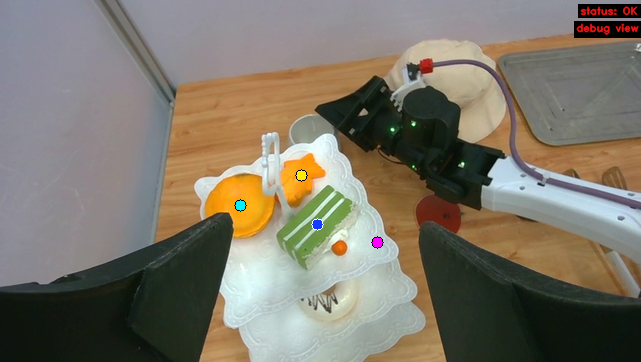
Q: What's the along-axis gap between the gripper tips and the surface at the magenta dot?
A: 0.058 meters
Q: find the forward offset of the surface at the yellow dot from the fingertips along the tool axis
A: 0.119 meters
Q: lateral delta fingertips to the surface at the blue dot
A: left: 0.007 meters
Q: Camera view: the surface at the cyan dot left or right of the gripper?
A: left
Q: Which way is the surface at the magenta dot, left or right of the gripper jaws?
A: right
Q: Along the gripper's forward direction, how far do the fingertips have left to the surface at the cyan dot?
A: 0.080 meters
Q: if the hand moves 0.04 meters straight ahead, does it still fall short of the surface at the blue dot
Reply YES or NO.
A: YES
